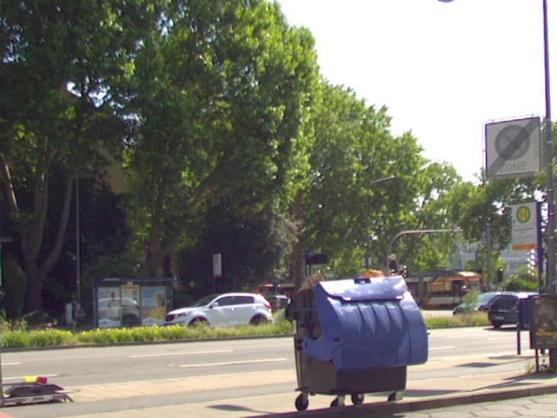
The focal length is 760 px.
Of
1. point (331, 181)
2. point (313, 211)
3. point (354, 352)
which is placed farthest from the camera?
point (313, 211)

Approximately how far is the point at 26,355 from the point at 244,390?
11.7m

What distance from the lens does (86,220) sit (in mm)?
46964

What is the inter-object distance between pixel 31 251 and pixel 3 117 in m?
8.74

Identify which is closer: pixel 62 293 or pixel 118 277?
pixel 118 277

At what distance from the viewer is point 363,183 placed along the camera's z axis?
60977 millimetres

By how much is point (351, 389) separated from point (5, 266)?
35.0 meters

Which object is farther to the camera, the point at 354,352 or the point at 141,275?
the point at 141,275

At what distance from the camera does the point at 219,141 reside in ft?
130

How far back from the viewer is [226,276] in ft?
150

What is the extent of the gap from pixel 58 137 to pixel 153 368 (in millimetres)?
21320

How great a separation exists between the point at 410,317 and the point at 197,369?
9.49 m

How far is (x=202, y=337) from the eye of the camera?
25.1 meters

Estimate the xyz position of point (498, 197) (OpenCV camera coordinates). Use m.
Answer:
(22.19, -1.05, 77.96)

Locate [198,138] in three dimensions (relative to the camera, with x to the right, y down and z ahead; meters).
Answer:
(-4.76, -3.99, 45.13)

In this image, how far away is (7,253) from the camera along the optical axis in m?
44.4

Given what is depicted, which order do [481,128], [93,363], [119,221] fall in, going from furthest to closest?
1. [119,221]
2. [93,363]
3. [481,128]

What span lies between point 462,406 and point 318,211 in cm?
6604

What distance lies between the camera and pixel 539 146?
13.6 metres

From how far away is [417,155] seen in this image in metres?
66.7

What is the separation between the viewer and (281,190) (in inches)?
1868

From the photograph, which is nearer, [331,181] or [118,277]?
[118,277]

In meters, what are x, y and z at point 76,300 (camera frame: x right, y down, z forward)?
(-11.50, 5.02, 42.55)
